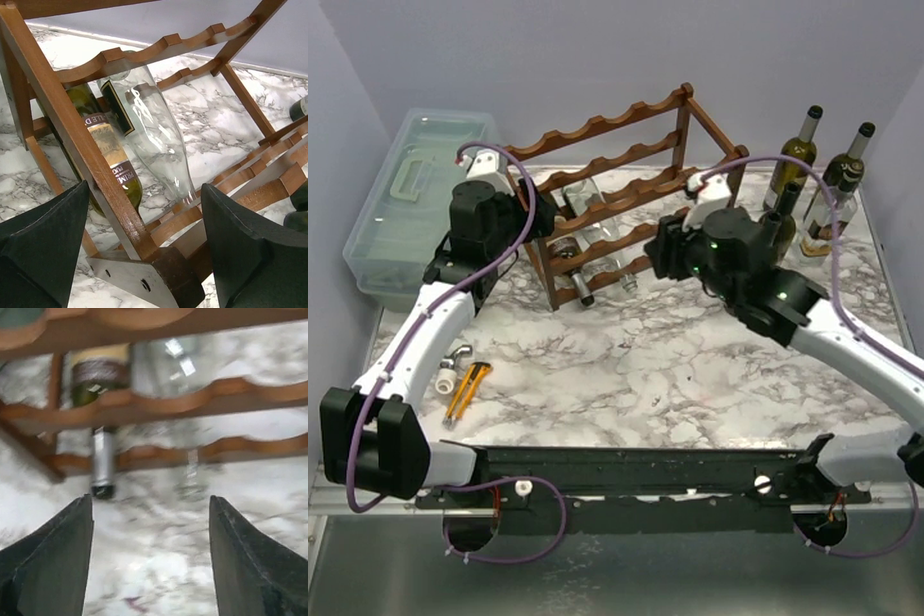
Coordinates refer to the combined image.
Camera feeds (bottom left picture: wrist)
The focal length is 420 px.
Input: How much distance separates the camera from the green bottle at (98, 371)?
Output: 451 millimetres.
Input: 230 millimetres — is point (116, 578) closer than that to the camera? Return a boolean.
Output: False
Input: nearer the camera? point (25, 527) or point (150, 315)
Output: Point (150, 315).
